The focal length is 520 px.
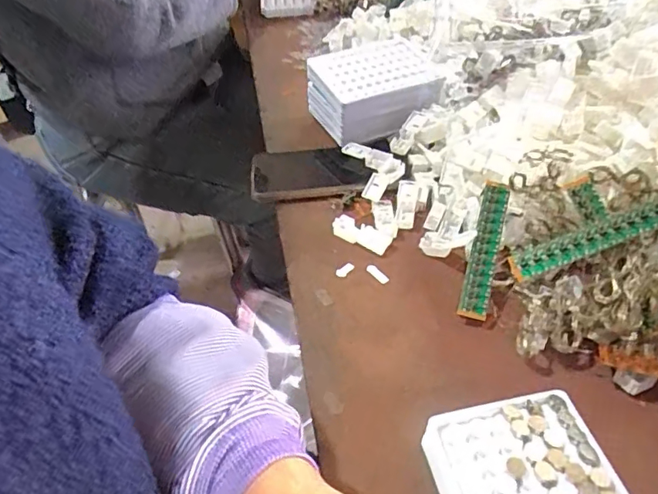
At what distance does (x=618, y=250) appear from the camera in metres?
0.38

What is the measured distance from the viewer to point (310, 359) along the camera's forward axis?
1.311ft

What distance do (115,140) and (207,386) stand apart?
2.373 ft

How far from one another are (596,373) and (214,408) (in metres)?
0.28

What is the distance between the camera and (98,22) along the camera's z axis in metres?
0.69

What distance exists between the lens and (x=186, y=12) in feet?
2.45

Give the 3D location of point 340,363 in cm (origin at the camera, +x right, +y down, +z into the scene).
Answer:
(0.9, 8.8, 39.3)

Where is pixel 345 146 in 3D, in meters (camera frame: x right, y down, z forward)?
(0.019, -0.110, 0.567)

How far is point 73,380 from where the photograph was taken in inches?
8.60

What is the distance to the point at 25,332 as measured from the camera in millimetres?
210

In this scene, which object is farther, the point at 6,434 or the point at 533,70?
the point at 533,70

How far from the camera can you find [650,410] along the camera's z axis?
13.93 inches

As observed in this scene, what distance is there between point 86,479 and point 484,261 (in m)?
0.32

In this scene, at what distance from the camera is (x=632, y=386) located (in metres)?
0.35

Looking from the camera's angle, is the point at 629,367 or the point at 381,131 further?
the point at 381,131

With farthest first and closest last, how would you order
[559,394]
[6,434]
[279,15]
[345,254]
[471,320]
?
[279,15] > [345,254] > [471,320] > [559,394] > [6,434]

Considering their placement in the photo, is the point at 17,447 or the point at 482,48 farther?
the point at 482,48

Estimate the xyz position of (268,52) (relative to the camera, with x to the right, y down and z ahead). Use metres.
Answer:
(-0.095, -0.310, 0.831)

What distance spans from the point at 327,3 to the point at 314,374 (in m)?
0.76

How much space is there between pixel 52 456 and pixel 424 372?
250 millimetres

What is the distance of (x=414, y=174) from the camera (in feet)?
1.83

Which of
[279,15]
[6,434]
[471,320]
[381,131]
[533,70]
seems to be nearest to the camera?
[6,434]

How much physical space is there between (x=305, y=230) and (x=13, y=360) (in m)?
0.32
